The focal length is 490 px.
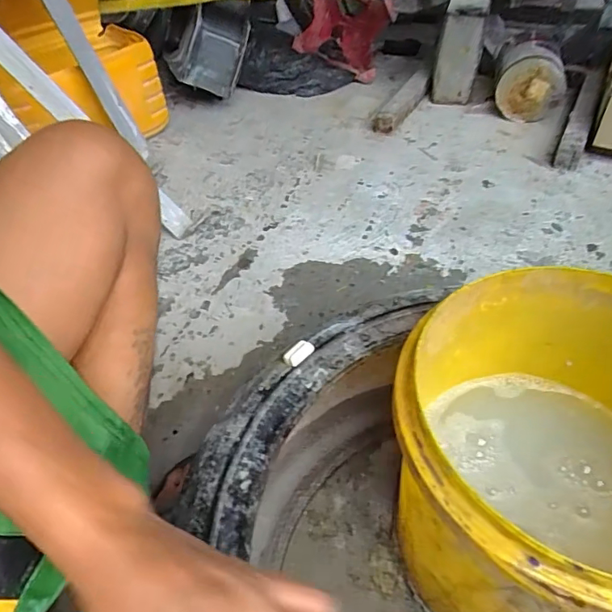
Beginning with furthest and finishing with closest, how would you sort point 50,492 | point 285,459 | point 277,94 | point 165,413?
point 277,94 > point 165,413 > point 285,459 > point 50,492

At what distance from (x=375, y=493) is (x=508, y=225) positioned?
63.9 centimetres

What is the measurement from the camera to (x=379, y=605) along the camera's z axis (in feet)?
1.817

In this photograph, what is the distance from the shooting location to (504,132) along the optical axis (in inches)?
50.22

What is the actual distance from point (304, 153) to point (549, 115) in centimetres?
64.4

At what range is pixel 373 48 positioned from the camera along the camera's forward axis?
5.720ft

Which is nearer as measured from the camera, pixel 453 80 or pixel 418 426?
pixel 418 426

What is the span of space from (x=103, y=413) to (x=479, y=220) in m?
0.866

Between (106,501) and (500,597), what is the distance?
302mm

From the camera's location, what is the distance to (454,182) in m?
1.146

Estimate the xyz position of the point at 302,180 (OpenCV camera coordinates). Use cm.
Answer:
(-0.9, -30.8, 121.0)

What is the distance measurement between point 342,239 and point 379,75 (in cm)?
82.9

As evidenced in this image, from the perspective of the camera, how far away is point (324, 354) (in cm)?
50.9

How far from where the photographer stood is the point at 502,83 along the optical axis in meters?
1.278

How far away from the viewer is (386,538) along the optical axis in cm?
60.0

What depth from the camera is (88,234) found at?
37.9cm

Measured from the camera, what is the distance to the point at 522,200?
107.8cm

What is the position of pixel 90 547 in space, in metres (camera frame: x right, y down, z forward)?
(-0.114, 0.128, 0.261)

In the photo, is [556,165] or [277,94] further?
[277,94]

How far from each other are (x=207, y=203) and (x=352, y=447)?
0.720 metres

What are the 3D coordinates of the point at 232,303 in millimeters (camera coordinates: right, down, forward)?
(-135, -5, 912)

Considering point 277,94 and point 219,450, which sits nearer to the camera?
point 219,450

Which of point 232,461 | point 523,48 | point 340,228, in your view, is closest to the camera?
point 232,461
